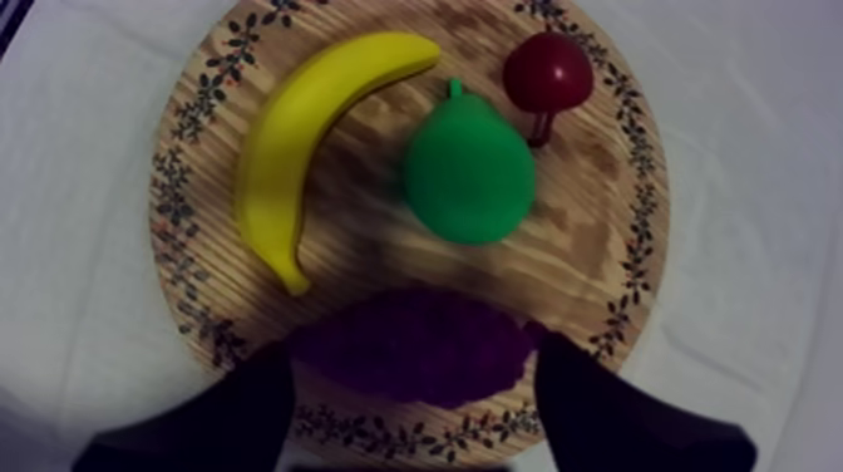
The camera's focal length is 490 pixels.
[request] Between the grapes at column 414, row 347 and the pear at column 468, row 176, what's the distance (millimetres)?
[reply] 79
[request] I'm curious how wide the pear is. Use millimetres.
[reply] 64
[request] Looking at this photo, what's the depth of the pear (millimetres)?
[reply] 215
